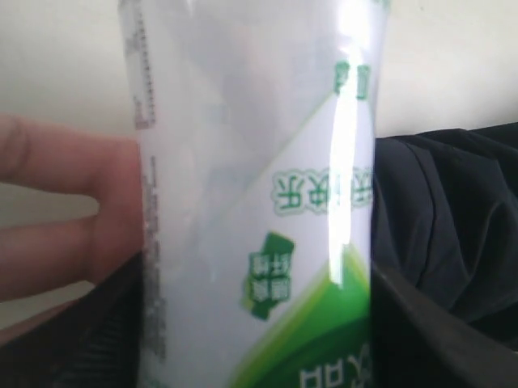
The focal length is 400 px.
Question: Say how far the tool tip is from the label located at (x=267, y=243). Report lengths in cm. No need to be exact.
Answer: 5 centimetres away.

